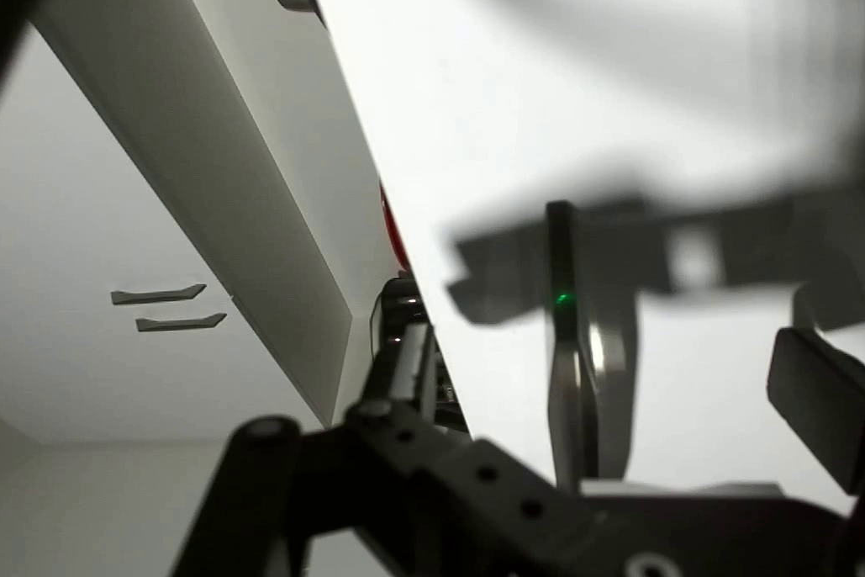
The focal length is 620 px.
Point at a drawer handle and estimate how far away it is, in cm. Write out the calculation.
Position in the image: (148, 325)
Edges: (136, 325), (222, 320)
Apparent size = √((222 - 136)² + (325 - 320)²) = 86 px
Real size ≈ 15.6 cm
Distance = focal length × real size / apparent size = 620 × 15.6 / 86 = 112.5 cm
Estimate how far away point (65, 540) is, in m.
1.368
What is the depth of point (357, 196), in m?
1.231
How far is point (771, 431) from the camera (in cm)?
22.6
